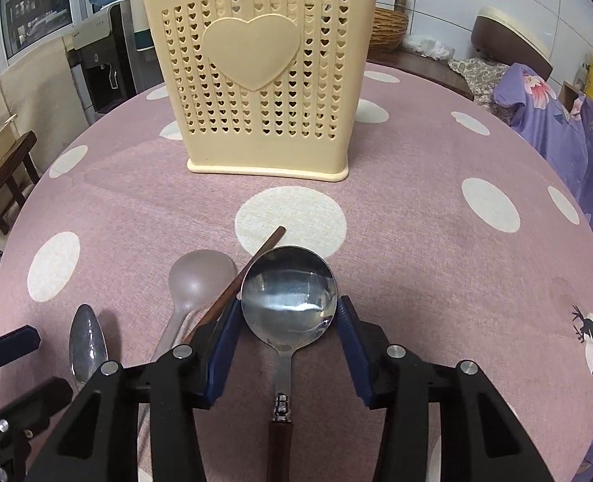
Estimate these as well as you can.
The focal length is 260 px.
Question: How big is the depth gap between the cream perforated utensil basket at <263, 94> and the oval steel spoon at <86, 344>? [m]
Answer: About 0.050 m

Question: How big is the depth gap between the point at <500, 141> and the point at <227, 25>? [m]
Answer: About 0.173 m

Question: How big is the depth gap between the point at <418, 101> and the brown chopstick at <273, 238>? [m]
Answer: About 0.165 m

Question: How big is the depth gap between the translucent plastic spoon at <200, 277> and the point at <164, 334>? [m]
Answer: About 0.022 m

Question: Is the point at <383, 384> at less than 0.1 m from the camera? (Y/N)
Answer: Y

Question: How far is the point at <136, 301> from where the picture was taken? [m]
Answer: About 0.126 m

Question: distance camera the point at <183, 160>
[m]
Answer: About 0.206 m

Question: The cream perforated utensil basket at <263, 94> to the brown chopstick at <273, 238>, how far? [m]
Answer: About 0.092 m

